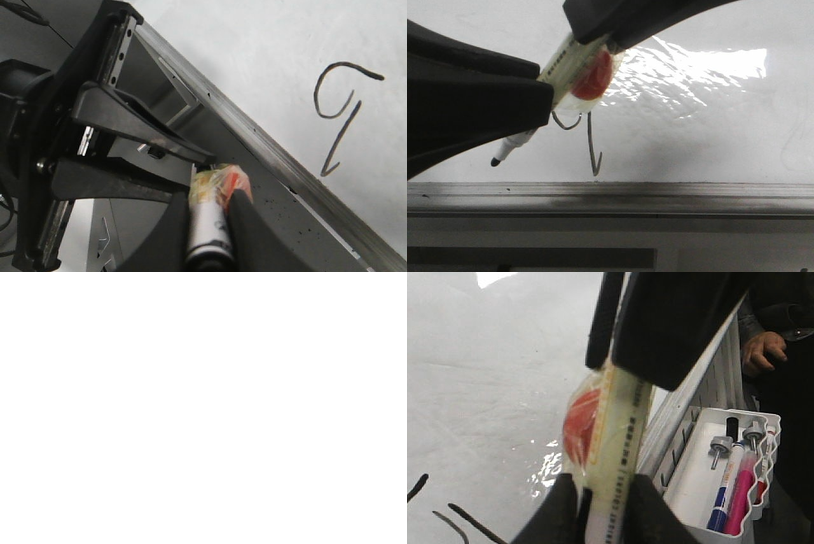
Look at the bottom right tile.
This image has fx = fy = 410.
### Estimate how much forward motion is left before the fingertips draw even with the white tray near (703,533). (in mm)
229 mm

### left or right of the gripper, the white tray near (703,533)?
right

